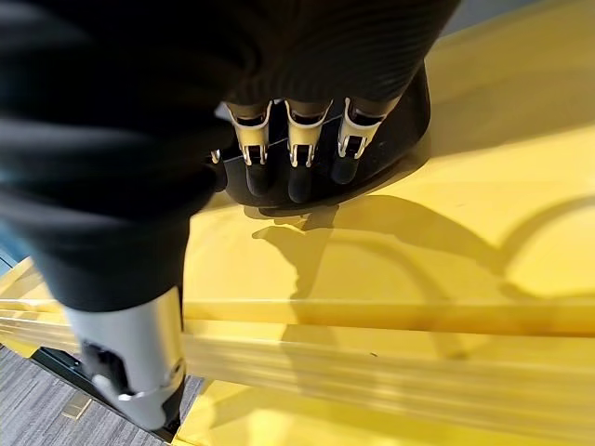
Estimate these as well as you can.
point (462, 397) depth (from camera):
8.7 cm
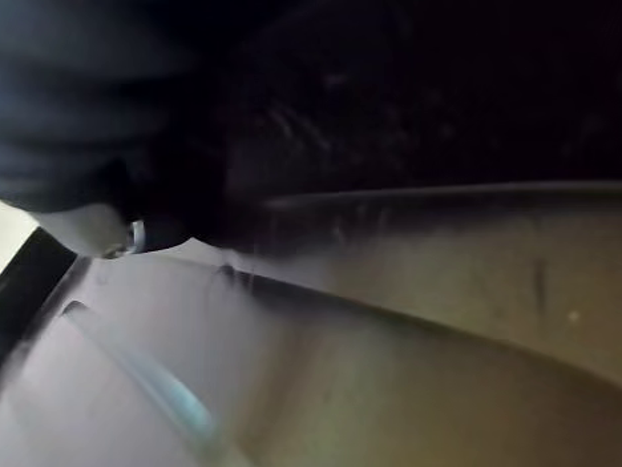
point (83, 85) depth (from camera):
9.8 cm
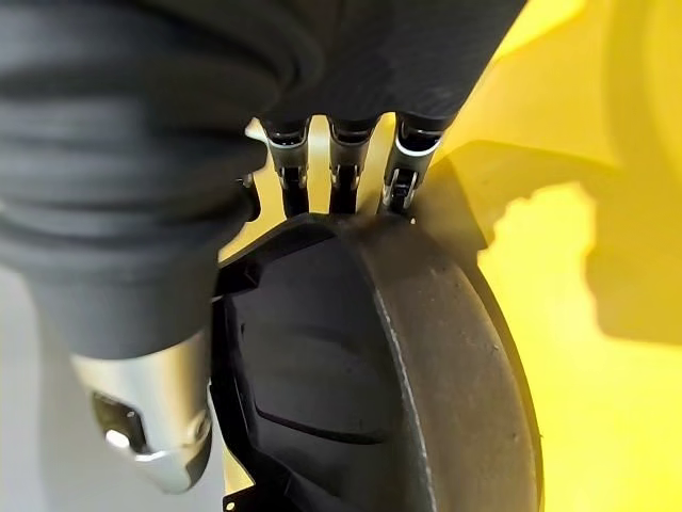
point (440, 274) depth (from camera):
11.6 cm
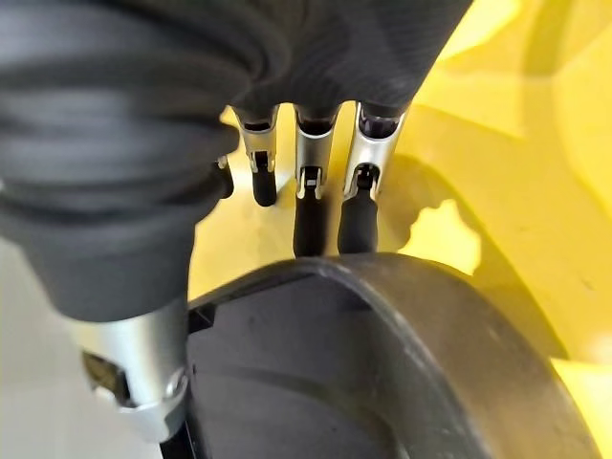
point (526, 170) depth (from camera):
12.2 cm
